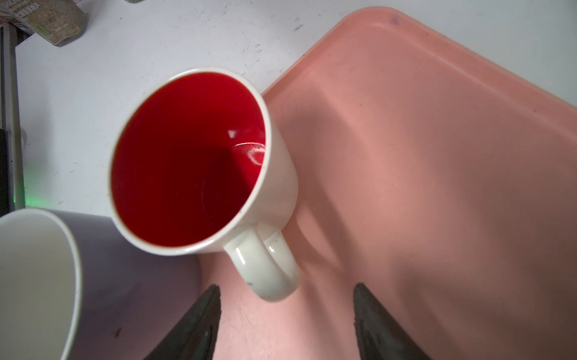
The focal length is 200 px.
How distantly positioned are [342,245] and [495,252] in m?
0.091

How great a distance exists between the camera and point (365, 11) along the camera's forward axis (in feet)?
0.588

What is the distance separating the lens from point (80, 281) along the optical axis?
0.260 feet

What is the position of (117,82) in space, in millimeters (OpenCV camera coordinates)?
(-201, -107, 237)

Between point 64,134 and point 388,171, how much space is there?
343mm

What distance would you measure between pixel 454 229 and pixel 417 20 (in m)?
0.172

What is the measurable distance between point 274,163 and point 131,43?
0.968ft

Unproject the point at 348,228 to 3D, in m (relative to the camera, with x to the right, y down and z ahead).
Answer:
(0.043, 0.032, 0.146)

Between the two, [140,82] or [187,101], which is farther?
[140,82]

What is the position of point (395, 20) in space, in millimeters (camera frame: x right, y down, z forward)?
(93, -130, 175)

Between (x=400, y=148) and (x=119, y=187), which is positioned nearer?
(x=119, y=187)

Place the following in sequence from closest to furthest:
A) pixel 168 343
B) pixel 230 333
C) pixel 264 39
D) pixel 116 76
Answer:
pixel 168 343 < pixel 230 333 < pixel 264 39 < pixel 116 76

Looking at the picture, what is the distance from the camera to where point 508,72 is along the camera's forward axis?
0.144m

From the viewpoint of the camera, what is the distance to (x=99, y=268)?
0.090m

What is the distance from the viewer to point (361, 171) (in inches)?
6.06

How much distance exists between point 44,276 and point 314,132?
199 mm

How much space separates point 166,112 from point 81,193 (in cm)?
17.3

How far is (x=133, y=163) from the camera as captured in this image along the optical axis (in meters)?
0.109

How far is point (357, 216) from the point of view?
0.480ft

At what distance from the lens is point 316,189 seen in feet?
0.515

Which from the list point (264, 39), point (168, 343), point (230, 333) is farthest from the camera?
point (264, 39)

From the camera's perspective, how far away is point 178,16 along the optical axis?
0.814 feet

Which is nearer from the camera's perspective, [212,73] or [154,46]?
[212,73]
